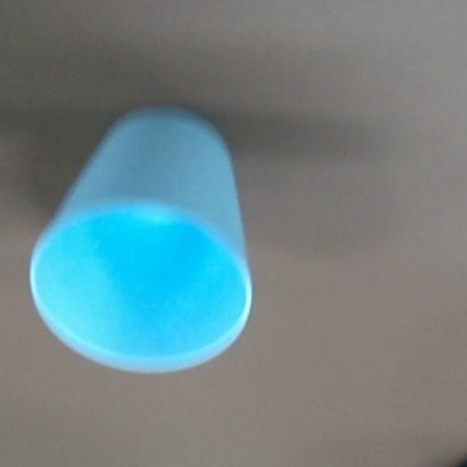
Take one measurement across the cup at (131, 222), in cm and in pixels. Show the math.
Actual size ≈ 10.4 cm
Endpoints: (118, 124), (153, 372)
Size in pixels = √((153 − 118)² + (372 − 124)²) = 250 px
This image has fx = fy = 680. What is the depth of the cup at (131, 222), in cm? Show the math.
Distance from the camera = focal length × actual size ÷ size in pixels = 680 × 10.4 ÷ 250 = 28.3 cm
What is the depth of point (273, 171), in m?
0.307
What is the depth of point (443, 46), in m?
0.268
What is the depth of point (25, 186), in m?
0.318
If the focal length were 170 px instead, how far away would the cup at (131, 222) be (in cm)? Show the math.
Distance from the camera = focal length × actual size ÷ size in pixels = 170 × 10.4 ÷ 250 = 7.1 cm
